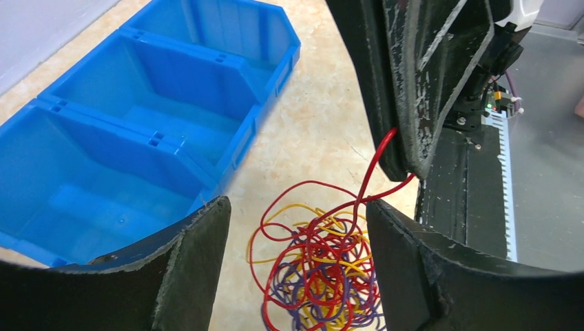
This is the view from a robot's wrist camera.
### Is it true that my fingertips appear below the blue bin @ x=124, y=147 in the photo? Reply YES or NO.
YES.

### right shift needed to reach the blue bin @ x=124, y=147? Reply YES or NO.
NO

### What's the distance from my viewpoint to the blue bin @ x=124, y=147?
That's 35.5 cm.

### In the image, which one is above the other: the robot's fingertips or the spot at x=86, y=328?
The robot's fingertips appear above the spot at x=86, y=328 in the image.

